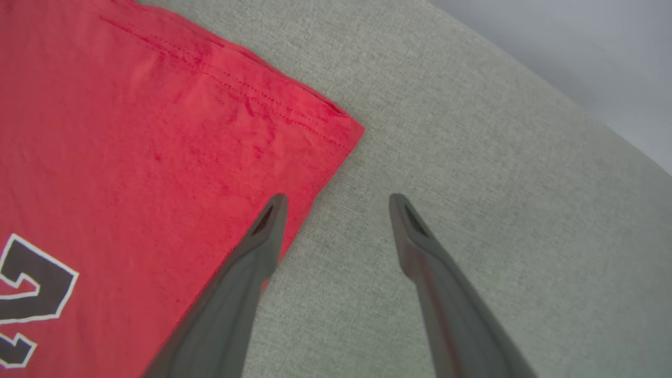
What distance is point (x=72, y=149) from the camera at in inches? Just the number.
=> 5.2
Is point (x=433, y=77) less than 3 inches from the camera?
=> No
Determine whether point (x=347, y=147) is positioned farther from the camera than point (x=467, y=293).
=> Yes
Point (x=131, y=64) — depth in inches? Just the number.
=> 5.3
Need depth of point (x=342, y=241) from the camera. In inches, please. Just the number.
=> 6.0
I need the actual distance from point (x=433, y=77) to point (x=342, y=241), not the on-screen one. In inches, please. Just the number.
=> 4.5
Camera-to-point (x=432, y=82) range in inches? Just the number.
=> 6.1
